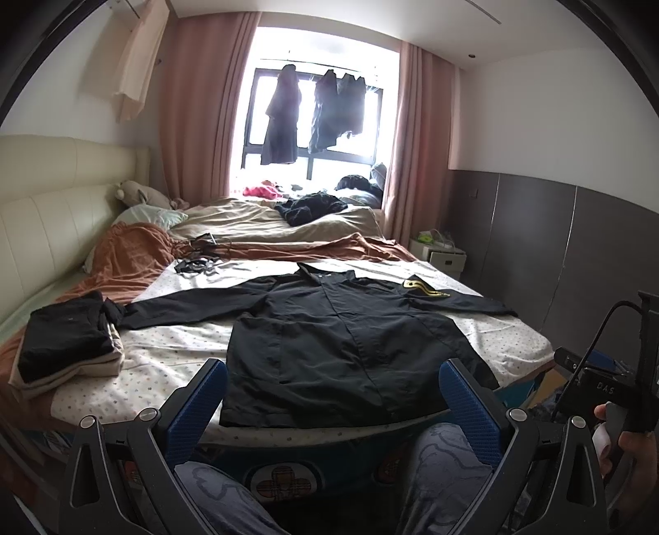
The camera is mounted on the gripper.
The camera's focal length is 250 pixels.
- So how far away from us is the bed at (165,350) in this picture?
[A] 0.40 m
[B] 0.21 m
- A
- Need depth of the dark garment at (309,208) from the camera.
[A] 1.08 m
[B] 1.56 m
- B
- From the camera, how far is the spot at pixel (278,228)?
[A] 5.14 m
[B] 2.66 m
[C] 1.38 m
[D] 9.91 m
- C
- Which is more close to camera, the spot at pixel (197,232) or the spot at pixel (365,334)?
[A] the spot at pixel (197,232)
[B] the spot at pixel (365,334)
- B
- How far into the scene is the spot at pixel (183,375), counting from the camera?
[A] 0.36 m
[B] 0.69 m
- A
